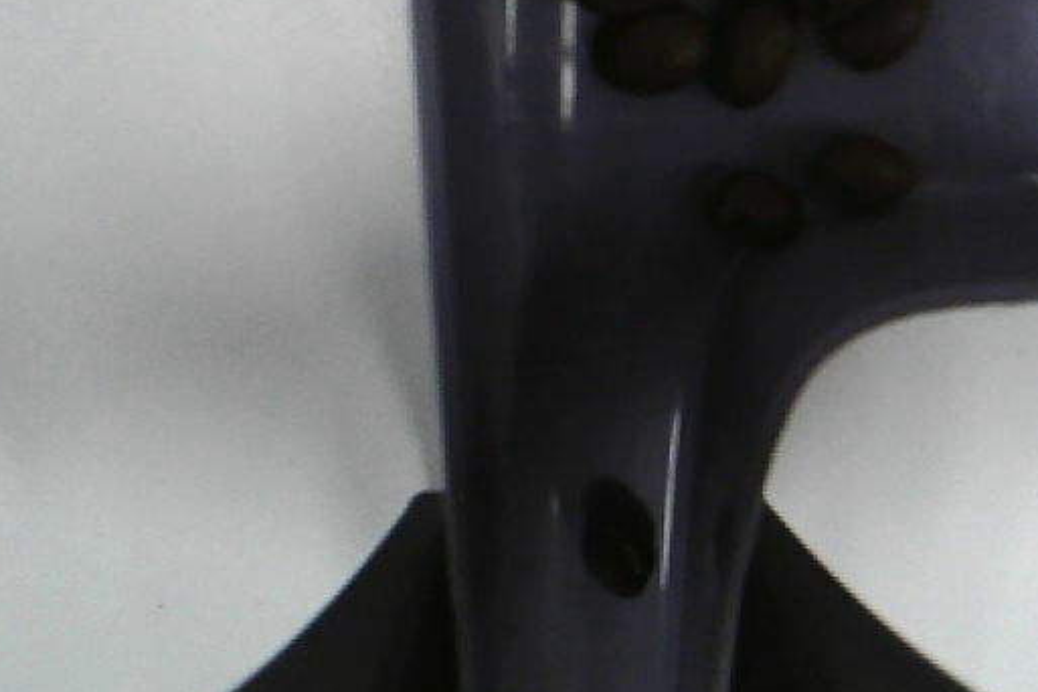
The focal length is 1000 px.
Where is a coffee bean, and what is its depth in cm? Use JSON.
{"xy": [652, 51], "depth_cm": 11.1}
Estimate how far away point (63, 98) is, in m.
0.118
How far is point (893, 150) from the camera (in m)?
0.118
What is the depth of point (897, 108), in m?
0.119
